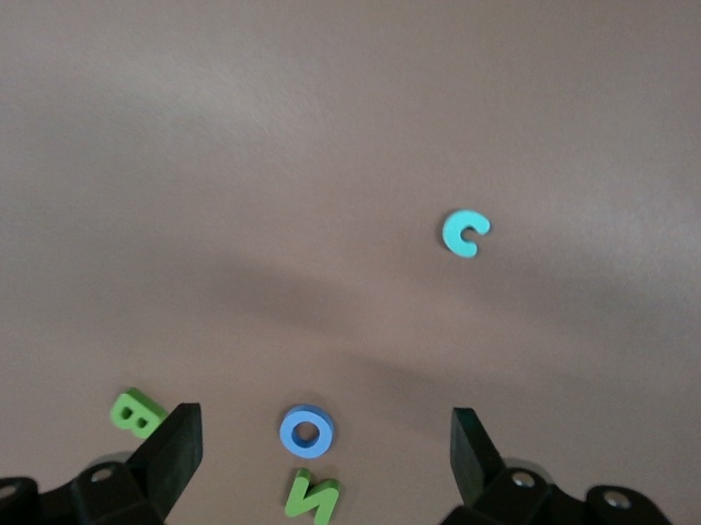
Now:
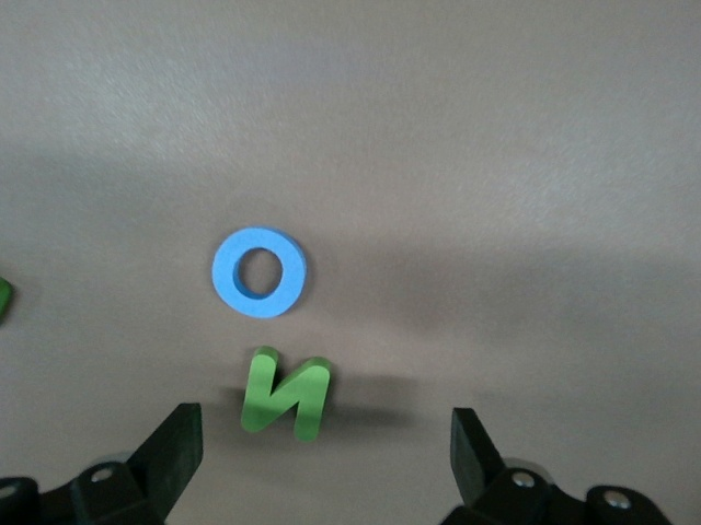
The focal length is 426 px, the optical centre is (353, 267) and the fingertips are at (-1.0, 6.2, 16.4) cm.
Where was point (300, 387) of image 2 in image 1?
[320, 498]
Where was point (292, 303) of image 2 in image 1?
[324, 451]
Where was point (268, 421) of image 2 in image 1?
[300, 512]
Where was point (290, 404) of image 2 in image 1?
[314, 505]
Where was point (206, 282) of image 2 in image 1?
[276, 436]
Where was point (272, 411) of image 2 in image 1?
[303, 509]
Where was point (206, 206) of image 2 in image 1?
[276, 384]
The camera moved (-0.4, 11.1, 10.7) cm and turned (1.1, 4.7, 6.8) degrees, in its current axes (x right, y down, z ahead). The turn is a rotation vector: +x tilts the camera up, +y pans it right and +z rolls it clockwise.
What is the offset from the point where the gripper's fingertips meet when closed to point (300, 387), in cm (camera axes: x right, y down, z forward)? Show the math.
In image 1: (320, 498)
Lens distortion: small
Without the rotation = (320, 498) rotated by (-1.1, -4.7, -6.8) degrees = (313, 515)
Disparity in y = 515 − 387 = 128 px
Pixels from centre = 515 − 267 = 248 px
Depth = (focal length × move down − pixels from centre × move ahead) ÷ disparity = (426 × 11.1 − 248 × 10.7) ÷ 128 = (4728.6 − 2653.6) ÷ 128 = 2075 ÷ 128 = 16.2 cm
Right of the camera = (x − centre x) × depth ÷ focal length = (300 − 353) × 16.2 ÷ 426 = -2.0 cm
Down from the camera = (y − centre y) × depth ÷ focal length = (387 − 267) × 16.2 ÷ 426 = 4.6 cm
Offset = (right, down, depth) − fingertips = (-2.0, 4.6, 16.2) − (-1.0, 6.2, 16.4) = (-1.0, -1.6, -0.2) cm
Between the fingers? maybe
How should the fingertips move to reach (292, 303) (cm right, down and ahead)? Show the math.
In image 1: (324, 451)
Lens distortion: small
Without the rotation = (324, 451) rotated by (-1.1, -4.7, -6.8) degrees = (311, 466)
Disparity in y = 466 − 303 = 163 px
Pixels from centre = 466 − 267 = 199 px
Depth = (focal length × move down − pixels from centre × move ahead) ÷ disparity = (426 × 11.1 − 199 × 10.7) ÷ 163 = (4728.6 − 2129.3) ÷ 163 = 2599.3 ÷ 163 = 15.9 cm
Right of the camera = (x − centre x) × depth ÷ focal length = (292 − 353) × 15.9 ÷ 426 = -2.3 cm
Down from the camera = (y − centre y) × depth ÷ focal length = (303 − 267) × 15.9 ÷ 426 = 1.3 cm
Offset = (right, down, depth) − fingertips = (-2.3, 1.3, 15.9) − (-1.0, 6.2, 16.4) = (-1.3, -4.9, -0.5) cm
Between the fingers? no
